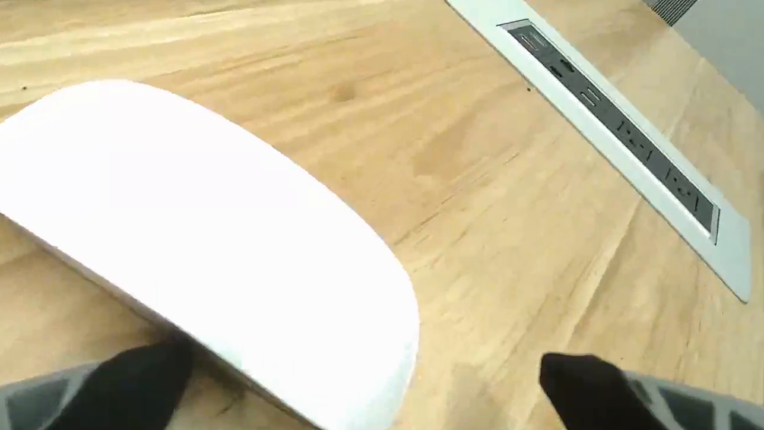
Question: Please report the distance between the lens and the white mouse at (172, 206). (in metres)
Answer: Around 0.119 metres.

